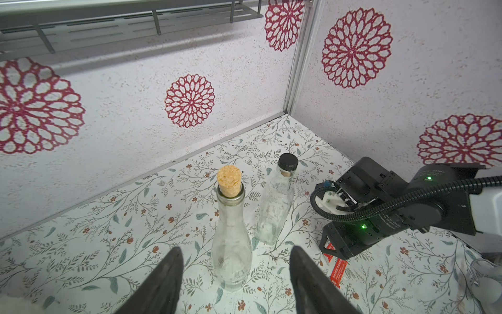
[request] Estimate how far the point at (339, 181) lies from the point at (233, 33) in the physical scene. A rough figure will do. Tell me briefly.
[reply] It comes to 467 mm.
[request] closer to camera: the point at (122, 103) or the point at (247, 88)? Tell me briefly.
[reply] It's the point at (122, 103).
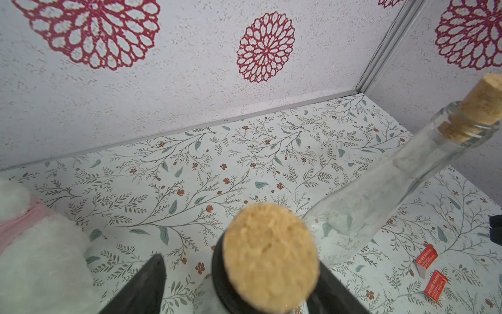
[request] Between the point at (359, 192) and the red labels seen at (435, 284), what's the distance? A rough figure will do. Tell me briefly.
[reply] Close to 334 mm.
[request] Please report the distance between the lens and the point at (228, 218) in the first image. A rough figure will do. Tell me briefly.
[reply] 189 mm from the camera.
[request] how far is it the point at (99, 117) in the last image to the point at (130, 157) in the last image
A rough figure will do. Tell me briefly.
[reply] About 110 mm.
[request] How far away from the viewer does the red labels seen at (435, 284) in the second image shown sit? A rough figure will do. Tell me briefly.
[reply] I'd estimate 380 mm.
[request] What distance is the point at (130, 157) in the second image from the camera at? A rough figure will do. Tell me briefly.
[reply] I'd estimate 446 mm.
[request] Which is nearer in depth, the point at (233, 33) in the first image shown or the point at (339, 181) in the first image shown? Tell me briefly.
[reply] Looks like the point at (339, 181) in the first image shown.
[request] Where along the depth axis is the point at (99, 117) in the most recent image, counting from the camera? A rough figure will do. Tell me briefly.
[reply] Estimated at 425 mm.
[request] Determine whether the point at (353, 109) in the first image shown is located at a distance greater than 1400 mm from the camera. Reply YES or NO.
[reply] NO
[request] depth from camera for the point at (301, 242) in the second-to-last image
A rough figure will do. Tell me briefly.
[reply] 437 mm or so.
